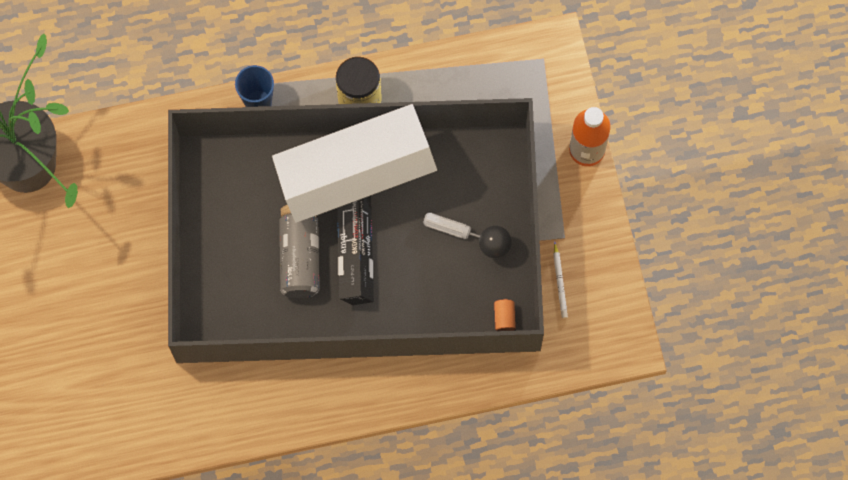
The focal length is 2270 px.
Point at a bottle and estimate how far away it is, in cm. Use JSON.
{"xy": [589, 137], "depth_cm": 371.6}
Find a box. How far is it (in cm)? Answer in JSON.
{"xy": [354, 163], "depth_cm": 367.8}
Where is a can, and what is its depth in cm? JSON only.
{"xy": [358, 81], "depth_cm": 376.3}
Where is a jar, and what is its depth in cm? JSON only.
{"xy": [298, 256], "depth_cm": 372.2}
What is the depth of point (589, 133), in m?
3.710
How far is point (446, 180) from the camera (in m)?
3.826
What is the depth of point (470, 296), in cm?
376.8
